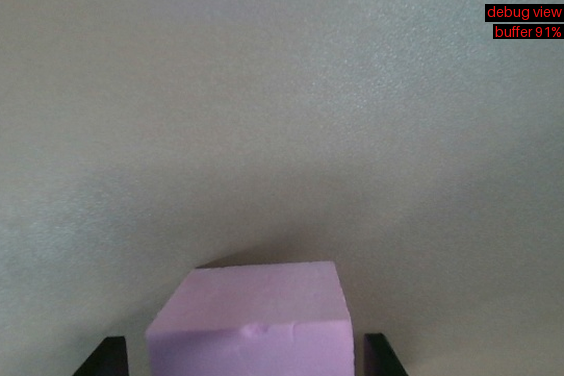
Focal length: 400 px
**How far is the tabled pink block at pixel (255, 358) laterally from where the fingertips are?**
Right: 0.2 inches.

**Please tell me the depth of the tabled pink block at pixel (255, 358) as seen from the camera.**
Roughly 4.5 inches.

